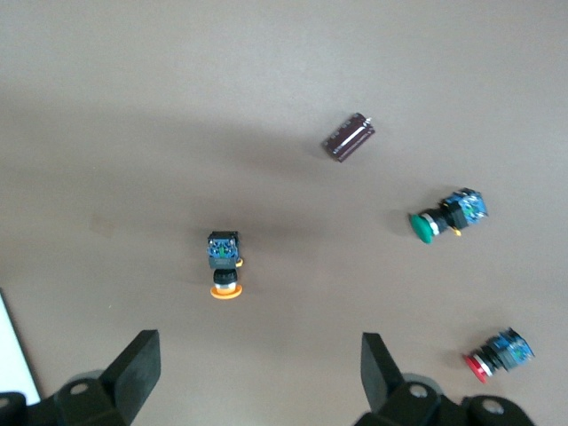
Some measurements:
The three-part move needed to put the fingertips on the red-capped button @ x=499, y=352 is 29.6 cm right, 15.7 cm down and 26.9 cm forward.
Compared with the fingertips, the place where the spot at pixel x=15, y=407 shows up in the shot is lower.
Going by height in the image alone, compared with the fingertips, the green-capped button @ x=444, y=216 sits higher.
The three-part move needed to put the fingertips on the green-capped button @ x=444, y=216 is 19.8 cm right, 3.0 cm up and 24.0 cm forward.
